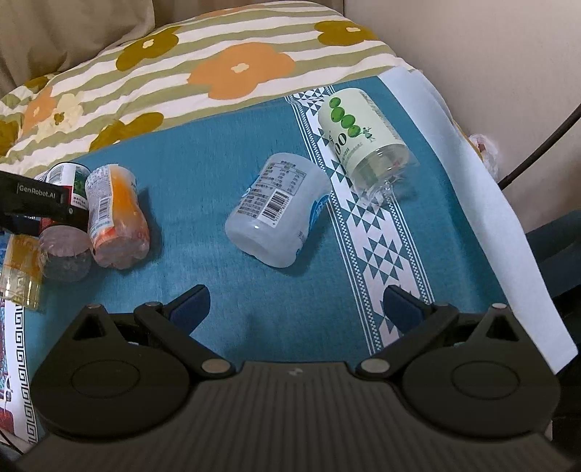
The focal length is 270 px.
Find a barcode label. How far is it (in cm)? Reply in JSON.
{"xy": [277, 203], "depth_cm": 18.3}
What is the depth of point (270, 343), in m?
0.198
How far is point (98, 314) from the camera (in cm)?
7.1
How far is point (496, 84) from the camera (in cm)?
49.0
